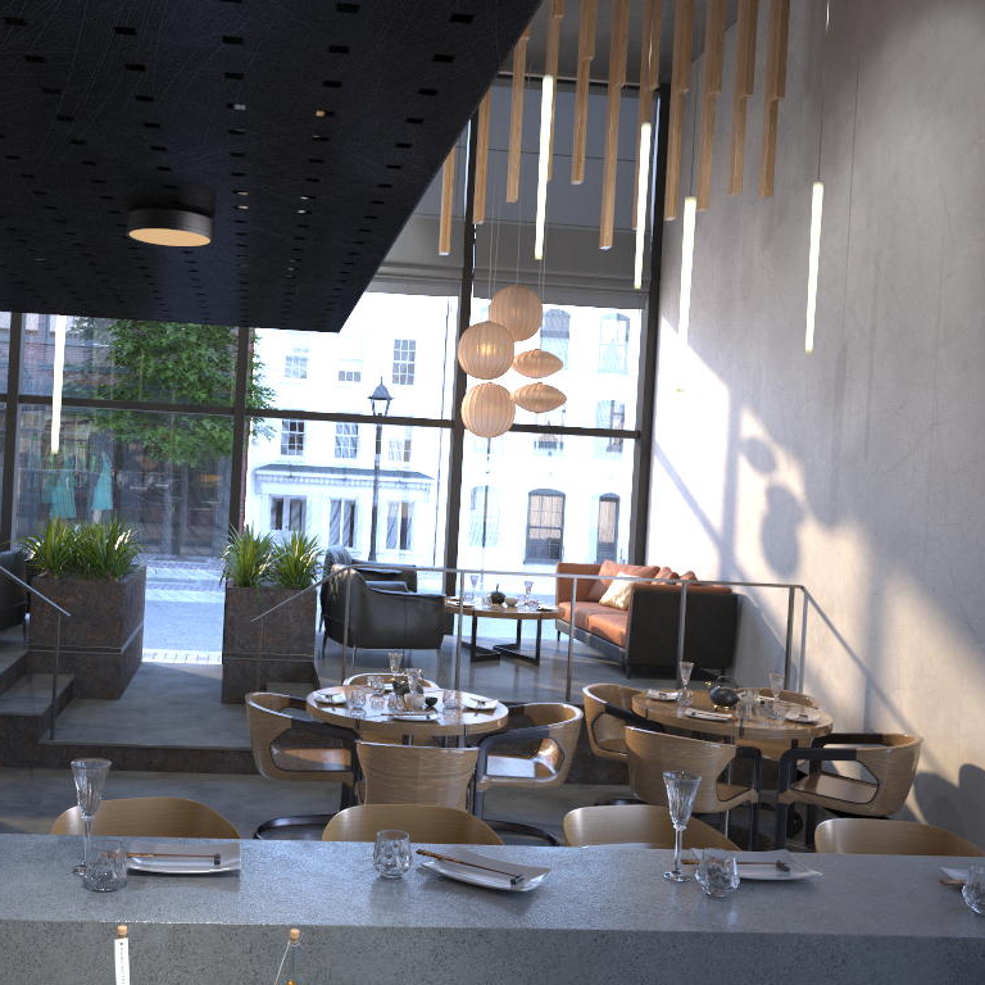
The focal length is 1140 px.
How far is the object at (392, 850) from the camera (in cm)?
245.6
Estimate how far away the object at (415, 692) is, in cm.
592.4
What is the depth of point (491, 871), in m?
2.471
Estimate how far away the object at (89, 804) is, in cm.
238.2
